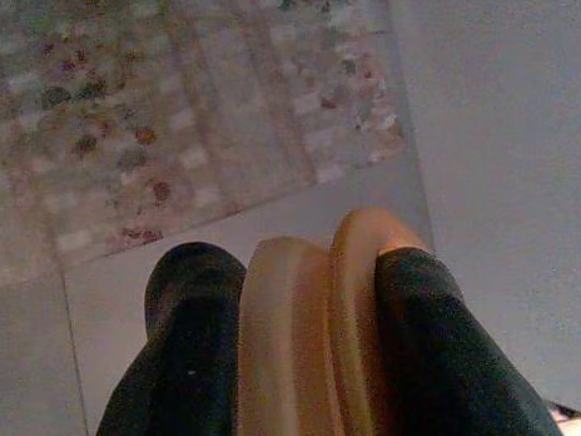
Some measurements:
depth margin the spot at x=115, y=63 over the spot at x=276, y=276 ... 586 millimetres
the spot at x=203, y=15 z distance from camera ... 696 millimetres
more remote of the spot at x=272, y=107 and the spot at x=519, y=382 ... The spot at x=272, y=107
